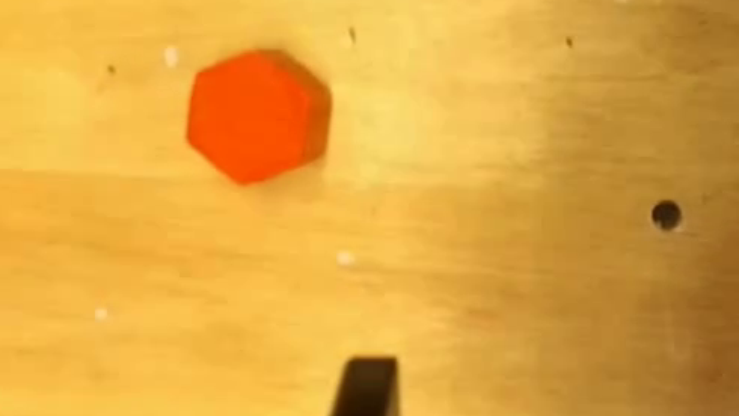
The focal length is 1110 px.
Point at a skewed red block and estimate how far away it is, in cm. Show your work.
Pixel: (260, 100)
Endpoints: (258, 52), (258, 181)
Apparent size = 181 - 52 = 129 px
Real size: about 3.7 cm
Depth = focal length * real size / apparent size = 1110 * 3.7 / 129 = 31.8 cm
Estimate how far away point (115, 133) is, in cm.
35.4
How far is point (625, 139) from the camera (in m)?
0.340
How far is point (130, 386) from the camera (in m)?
0.373
